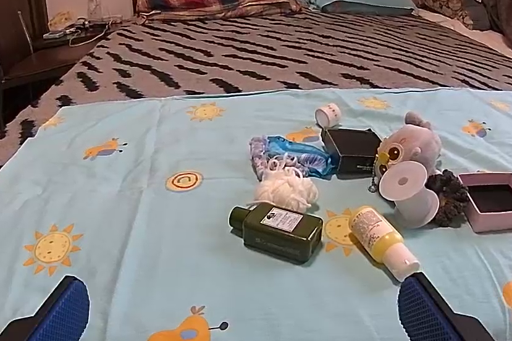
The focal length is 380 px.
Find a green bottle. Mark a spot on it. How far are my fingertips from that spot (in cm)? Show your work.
Where the fingertips would meet: pixel (246, 271), depth ≈ 13.1 cm
Green bottle: pixel (288, 235), depth ≈ 31.2 cm
Forward = object depth - fingertip depth = 31.2 - 13.1 = 18.1 cm
Right of the fingertips ≈ 3.5 cm
Down from the fingertips ≈ 1.8 cm
Distance = √(forward² + right² + down²) = √(18.1² + 3.5² + 1.8²) = 18.5 cm
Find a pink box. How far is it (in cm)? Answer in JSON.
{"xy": [501, 204], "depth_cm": 33.5}
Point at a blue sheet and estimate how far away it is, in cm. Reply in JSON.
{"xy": [120, 195], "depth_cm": 41.4}
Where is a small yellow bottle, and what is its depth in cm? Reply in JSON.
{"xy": [381, 240], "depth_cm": 29.9}
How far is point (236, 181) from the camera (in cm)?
43.0
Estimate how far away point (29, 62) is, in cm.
141.2
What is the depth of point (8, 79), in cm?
127.0
